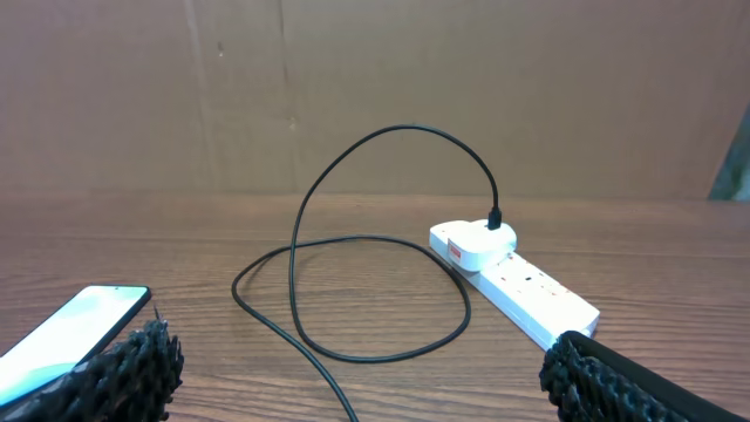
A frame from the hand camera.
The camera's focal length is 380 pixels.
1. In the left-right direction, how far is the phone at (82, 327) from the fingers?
Left 270 millimeters
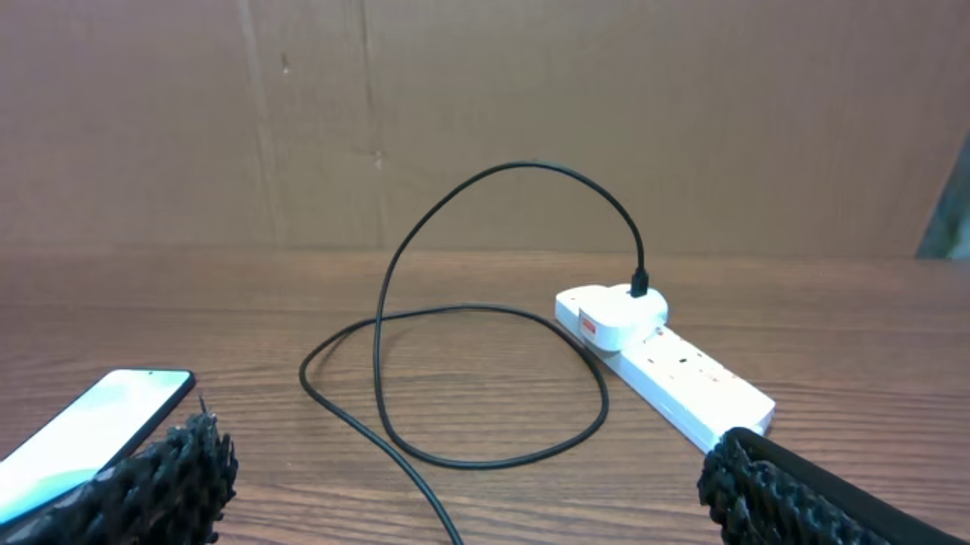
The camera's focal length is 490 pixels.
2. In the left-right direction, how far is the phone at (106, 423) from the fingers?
Left 271 millimeters
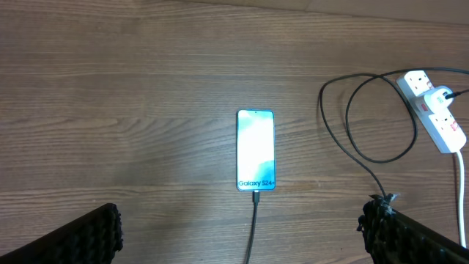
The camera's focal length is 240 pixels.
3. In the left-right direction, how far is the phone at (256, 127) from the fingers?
Right 43 millimeters
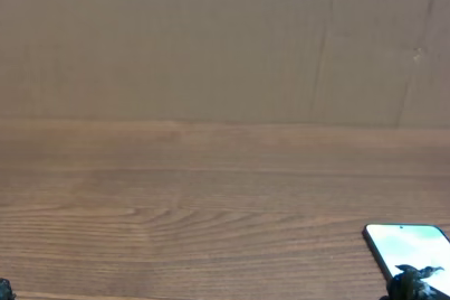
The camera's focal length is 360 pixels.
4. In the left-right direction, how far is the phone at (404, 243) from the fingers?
Right 206 millimeters
